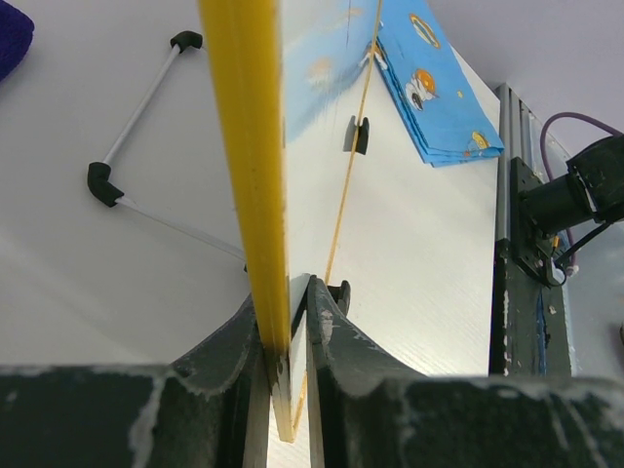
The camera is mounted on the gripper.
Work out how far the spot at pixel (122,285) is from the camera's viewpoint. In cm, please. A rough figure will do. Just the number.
21
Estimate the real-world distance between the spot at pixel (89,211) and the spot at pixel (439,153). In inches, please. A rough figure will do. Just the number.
15
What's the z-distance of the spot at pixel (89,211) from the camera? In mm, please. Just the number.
216
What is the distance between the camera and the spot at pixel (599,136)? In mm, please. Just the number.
770
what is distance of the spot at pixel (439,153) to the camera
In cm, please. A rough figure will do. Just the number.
47
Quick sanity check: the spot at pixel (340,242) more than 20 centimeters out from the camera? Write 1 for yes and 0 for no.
1
